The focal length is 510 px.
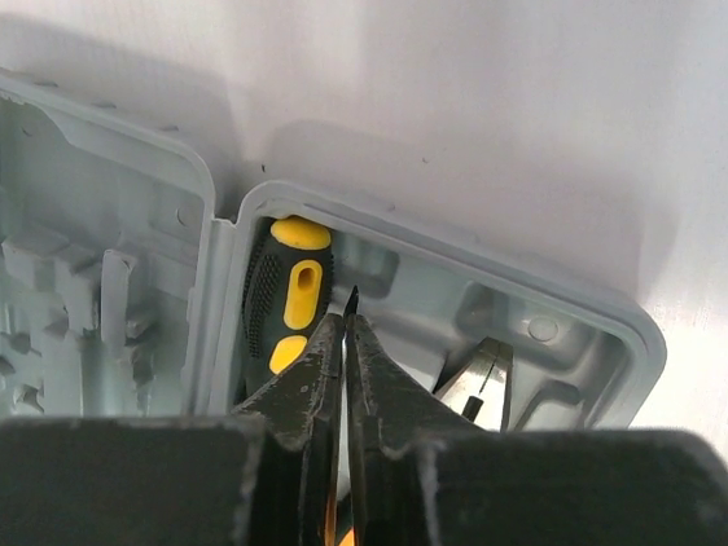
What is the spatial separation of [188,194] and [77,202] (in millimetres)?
56

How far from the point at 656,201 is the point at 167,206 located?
15.2cm

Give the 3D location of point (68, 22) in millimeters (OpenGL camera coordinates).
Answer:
(-104, 88, -171)

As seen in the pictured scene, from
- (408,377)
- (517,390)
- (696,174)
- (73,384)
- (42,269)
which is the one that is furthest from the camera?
(73,384)

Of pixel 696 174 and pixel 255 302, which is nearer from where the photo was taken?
pixel 696 174

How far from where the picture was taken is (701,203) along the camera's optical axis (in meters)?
0.131

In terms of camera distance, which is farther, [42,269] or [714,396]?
[42,269]

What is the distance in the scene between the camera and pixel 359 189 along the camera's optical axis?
0.522 feet

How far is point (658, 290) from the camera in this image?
0.142m

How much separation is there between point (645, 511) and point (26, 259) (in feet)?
0.744

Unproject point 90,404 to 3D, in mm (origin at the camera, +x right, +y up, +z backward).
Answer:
(-127, -61, -230)

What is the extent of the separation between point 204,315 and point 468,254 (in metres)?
0.090

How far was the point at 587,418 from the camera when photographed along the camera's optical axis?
14.5cm

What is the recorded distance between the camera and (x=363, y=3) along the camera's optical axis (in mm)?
139

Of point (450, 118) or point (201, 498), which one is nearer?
point (201, 498)

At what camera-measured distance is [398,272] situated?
0.504 ft

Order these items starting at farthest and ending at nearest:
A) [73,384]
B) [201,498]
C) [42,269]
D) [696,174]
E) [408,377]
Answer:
[73,384] → [42,269] → [696,174] → [408,377] → [201,498]

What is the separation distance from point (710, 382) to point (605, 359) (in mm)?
33

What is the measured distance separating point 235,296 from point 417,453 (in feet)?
0.422

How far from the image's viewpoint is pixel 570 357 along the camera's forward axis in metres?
0.143

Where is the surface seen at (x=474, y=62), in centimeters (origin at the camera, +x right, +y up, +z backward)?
(3.0, 5.7, -13.6)

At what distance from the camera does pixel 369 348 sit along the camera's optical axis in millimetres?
114

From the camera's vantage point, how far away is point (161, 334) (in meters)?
0.203
